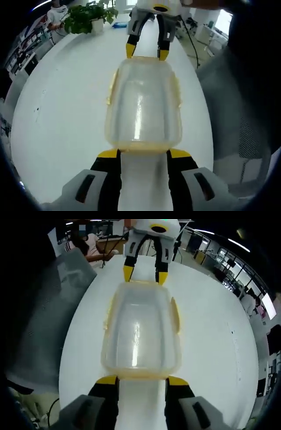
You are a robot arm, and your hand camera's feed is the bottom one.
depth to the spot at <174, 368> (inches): 7
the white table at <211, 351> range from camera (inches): 8
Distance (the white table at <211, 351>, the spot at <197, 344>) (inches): 2
